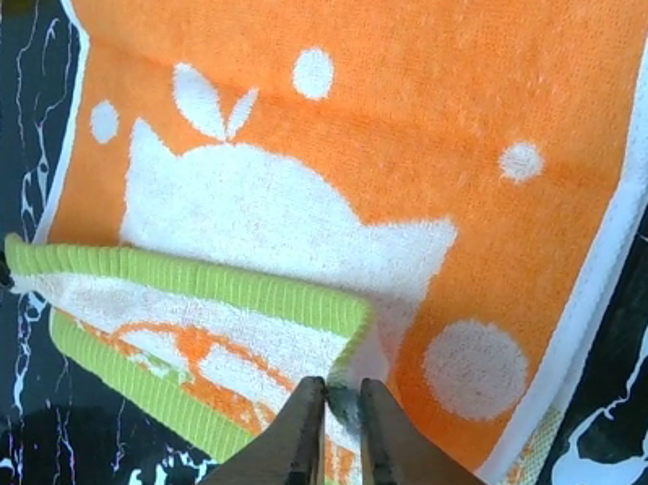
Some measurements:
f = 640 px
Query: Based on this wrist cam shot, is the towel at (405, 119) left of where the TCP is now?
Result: no
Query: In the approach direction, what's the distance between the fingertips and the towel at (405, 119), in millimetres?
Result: approx. 82 mm
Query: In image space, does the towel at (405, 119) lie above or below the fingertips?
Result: above
